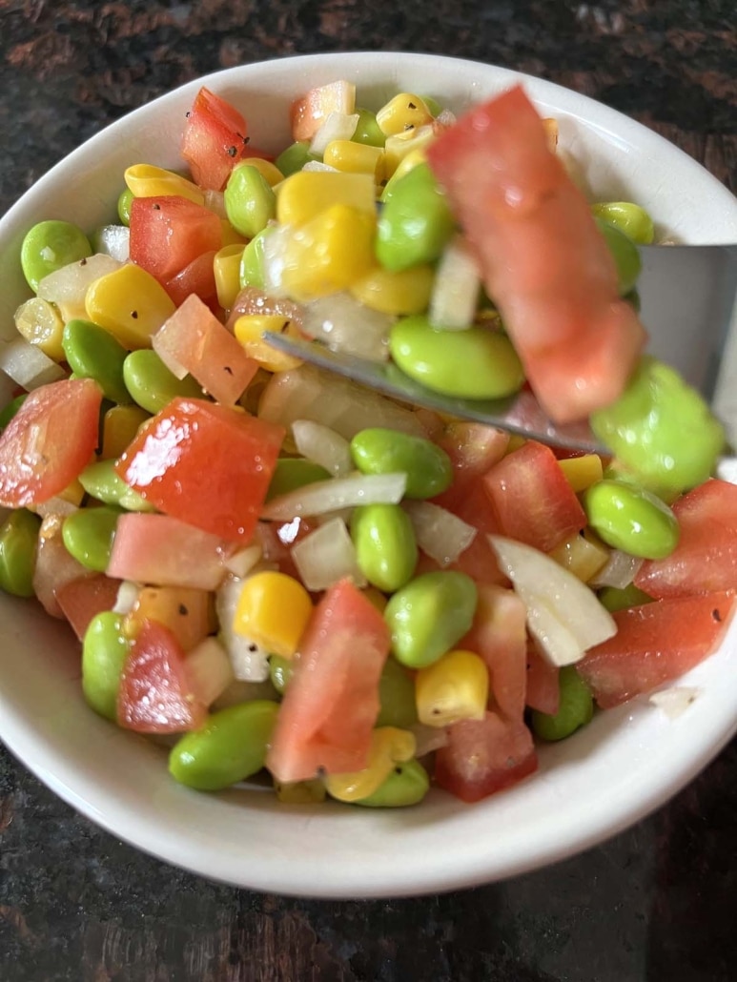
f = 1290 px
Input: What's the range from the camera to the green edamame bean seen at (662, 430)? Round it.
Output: 14cm
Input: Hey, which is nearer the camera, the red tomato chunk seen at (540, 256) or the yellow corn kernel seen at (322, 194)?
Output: The red tomato chunk
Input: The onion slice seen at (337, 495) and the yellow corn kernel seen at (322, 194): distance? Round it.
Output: 4cm
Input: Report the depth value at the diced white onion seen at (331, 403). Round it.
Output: 15cm
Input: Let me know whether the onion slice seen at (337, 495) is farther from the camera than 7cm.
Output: Yes
